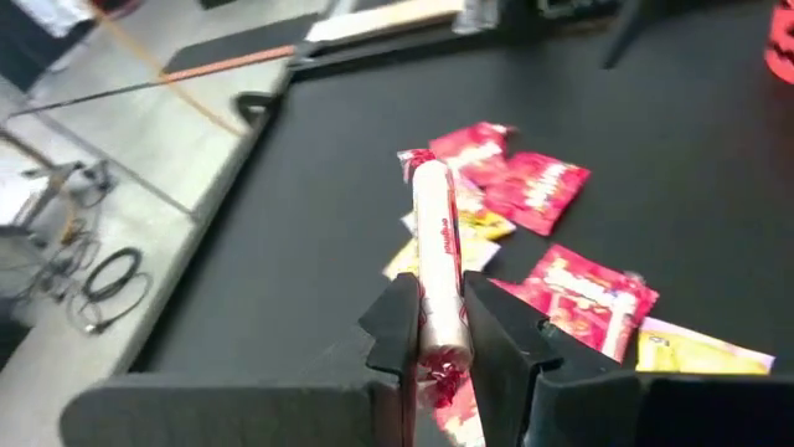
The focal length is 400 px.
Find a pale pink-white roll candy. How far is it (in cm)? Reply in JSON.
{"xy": [444, 342], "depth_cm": 8.5}
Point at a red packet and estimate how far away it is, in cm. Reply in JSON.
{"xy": [539, 186], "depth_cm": 37.4}
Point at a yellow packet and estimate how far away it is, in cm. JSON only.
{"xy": [676, 349], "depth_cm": 25.9}
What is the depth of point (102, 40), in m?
4.474
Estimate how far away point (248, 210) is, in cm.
50.9
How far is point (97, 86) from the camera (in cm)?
361.3
